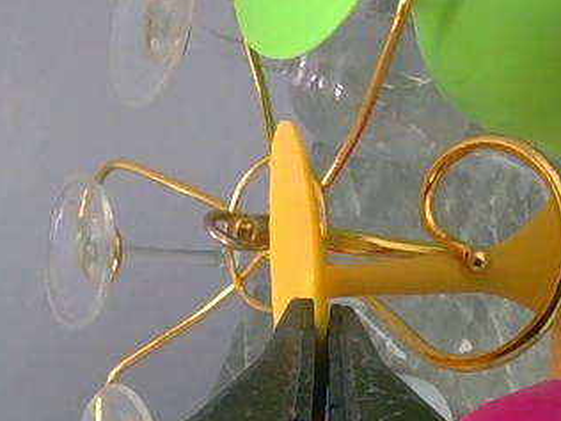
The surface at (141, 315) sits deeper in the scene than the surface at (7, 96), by 16 centimetres.
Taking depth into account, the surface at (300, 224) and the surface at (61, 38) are 46 centimetres apart.
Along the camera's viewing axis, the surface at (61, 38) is 56 centimetres out.
